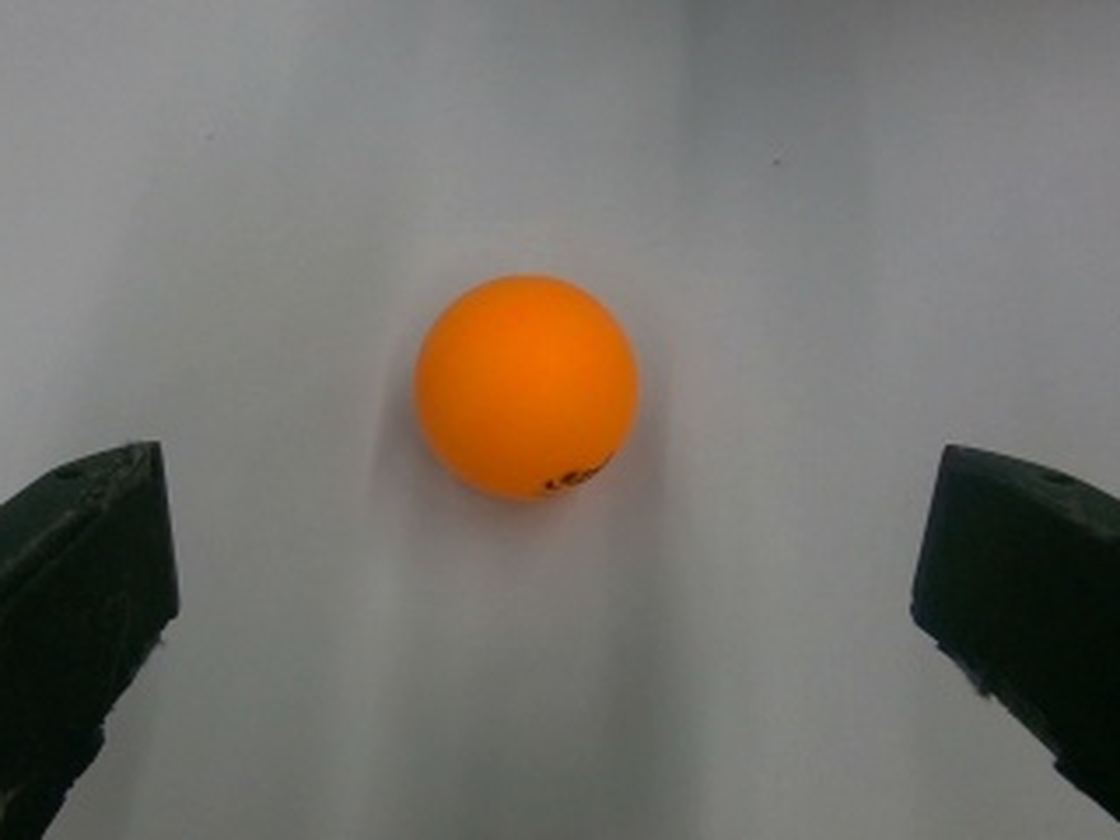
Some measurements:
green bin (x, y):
not found
